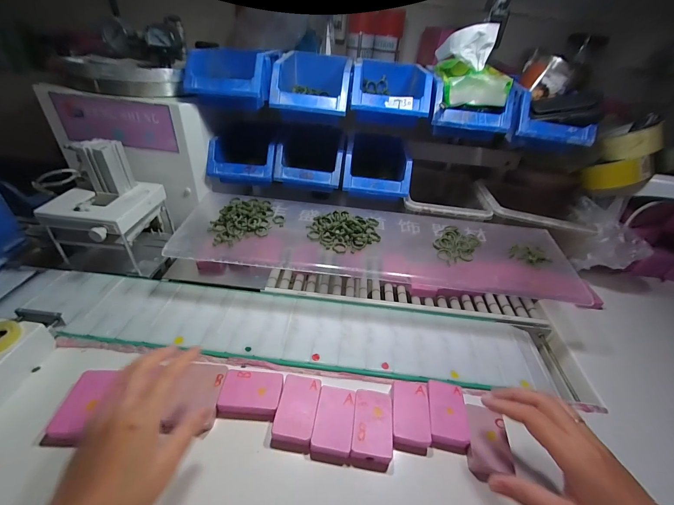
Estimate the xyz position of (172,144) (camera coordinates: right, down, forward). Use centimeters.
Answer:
(-28.3, -18.7, 51.6)

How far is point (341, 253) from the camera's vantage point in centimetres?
44.7

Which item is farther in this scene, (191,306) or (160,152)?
(160,152)

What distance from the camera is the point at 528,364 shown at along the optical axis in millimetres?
438

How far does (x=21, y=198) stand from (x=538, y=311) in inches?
38.52

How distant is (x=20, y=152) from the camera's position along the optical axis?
799mm

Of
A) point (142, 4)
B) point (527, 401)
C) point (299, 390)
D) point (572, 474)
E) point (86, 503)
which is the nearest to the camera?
point (86, 503)

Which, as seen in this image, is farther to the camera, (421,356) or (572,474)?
(421,356)

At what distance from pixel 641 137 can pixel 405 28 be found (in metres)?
0.550

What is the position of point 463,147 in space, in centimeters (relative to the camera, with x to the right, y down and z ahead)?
(27.4, -22.7, 65.0)

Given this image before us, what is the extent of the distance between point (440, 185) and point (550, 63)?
287 mm

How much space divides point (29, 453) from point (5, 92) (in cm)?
87.5

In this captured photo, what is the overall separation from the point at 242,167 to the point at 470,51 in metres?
0.410

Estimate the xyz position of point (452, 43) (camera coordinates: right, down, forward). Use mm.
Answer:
(170, -309, 443)

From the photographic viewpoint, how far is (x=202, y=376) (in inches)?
14.39

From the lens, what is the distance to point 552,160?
604 millimetres

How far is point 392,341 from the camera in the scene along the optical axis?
0.441 meters

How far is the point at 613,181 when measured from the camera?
1.762ft

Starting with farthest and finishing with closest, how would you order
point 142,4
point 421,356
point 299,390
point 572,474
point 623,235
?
point 142,4, point 623,235, point 421,356, point 299,390, point 572,474

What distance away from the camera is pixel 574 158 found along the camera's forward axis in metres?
0.574

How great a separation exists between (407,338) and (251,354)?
225mm

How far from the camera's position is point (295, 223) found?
0.492 m
